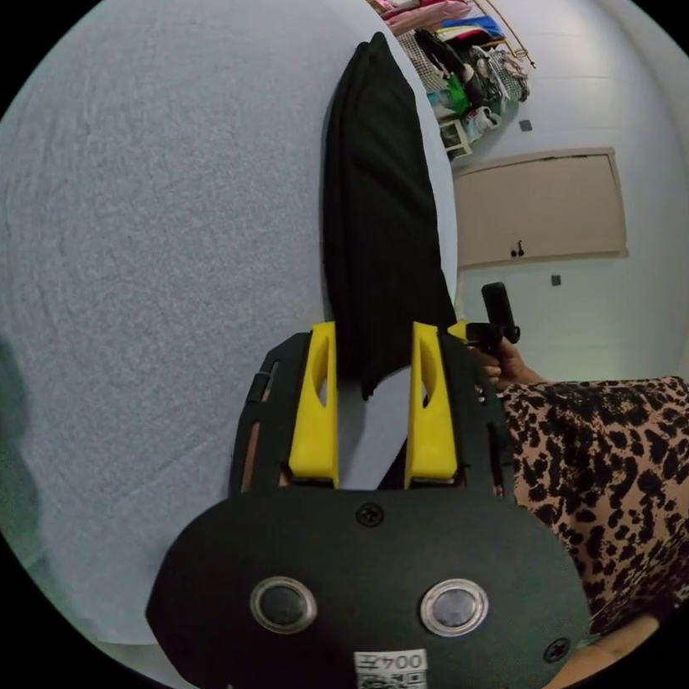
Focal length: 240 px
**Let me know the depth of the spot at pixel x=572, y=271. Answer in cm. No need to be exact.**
Approx. 159 centimeters

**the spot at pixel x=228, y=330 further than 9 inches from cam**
No

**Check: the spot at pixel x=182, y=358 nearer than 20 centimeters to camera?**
Yes

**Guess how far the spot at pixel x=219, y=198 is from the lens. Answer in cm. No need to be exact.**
Approx. 11 centimeters

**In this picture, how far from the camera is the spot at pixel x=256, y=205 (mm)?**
Approx. 134 millimeters

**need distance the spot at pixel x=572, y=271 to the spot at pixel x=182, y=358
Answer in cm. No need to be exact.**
Approx. 286 centimeters

